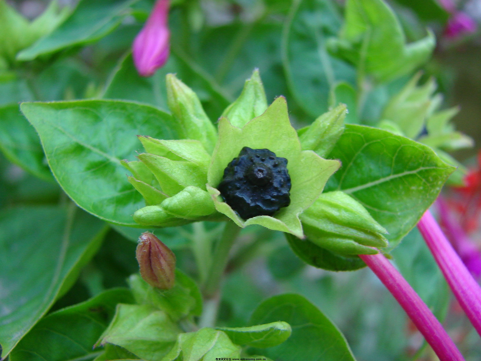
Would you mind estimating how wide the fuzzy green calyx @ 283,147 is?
About 13 mm.
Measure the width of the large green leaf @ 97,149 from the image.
About 14 mm.
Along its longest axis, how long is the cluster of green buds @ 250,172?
About 28 mm.
